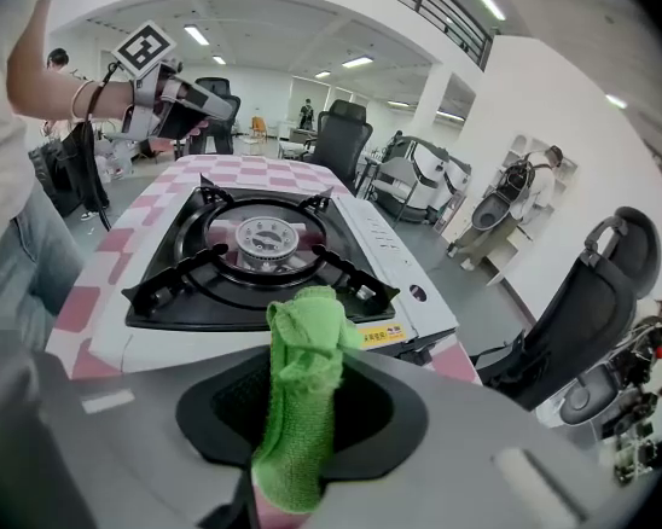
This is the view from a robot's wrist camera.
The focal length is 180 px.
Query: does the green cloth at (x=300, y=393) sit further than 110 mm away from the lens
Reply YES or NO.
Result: NO
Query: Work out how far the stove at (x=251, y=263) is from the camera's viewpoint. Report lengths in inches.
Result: about 6.1 in
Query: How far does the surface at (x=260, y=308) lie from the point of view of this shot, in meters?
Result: about 0.123 m
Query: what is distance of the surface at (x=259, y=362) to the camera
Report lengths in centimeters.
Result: about 7.5 cm
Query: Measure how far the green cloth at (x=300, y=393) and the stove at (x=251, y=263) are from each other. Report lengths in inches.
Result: about 4.6 in
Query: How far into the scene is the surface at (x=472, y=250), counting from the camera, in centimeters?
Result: about 199.2 cm
